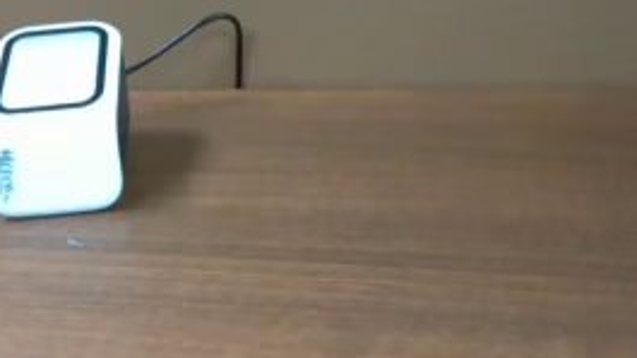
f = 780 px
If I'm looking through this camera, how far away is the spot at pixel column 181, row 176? 52cm
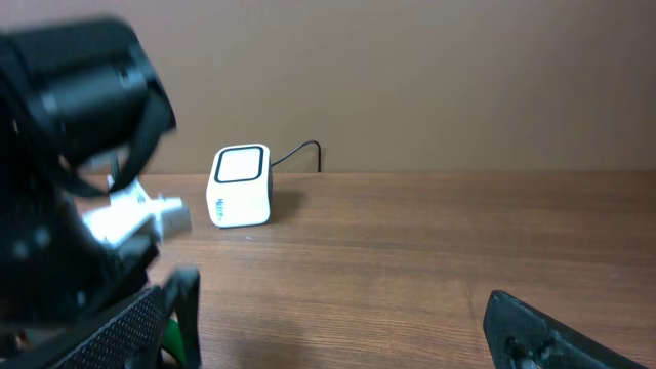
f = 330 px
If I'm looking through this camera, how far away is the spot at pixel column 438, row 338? 30cm
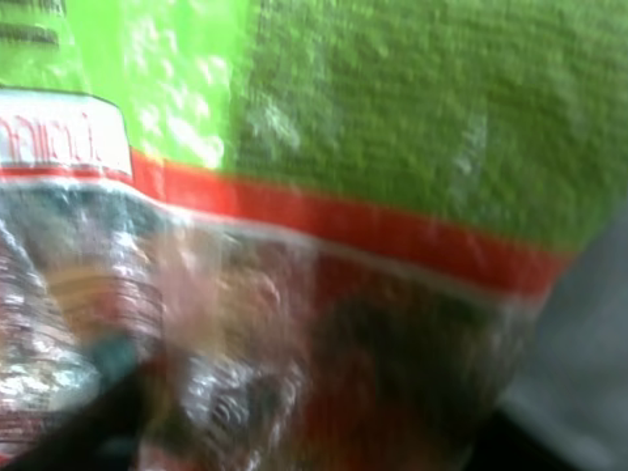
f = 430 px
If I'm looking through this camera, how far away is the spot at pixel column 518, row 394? 13cm
